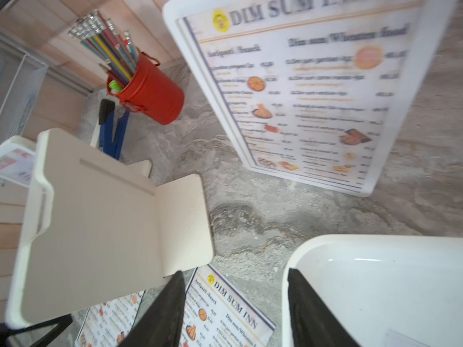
the white paper menu sheet @ (223, 321) left/right from fingers - 23 mm left.
TCP lateral offset to the red pencil cup - 169 mm left.
camera depth of the red pencil cup - 373 mm.
the white paper menu sheet @ (223, 321) offset from the fingertips along pointing direction - 99 mm.
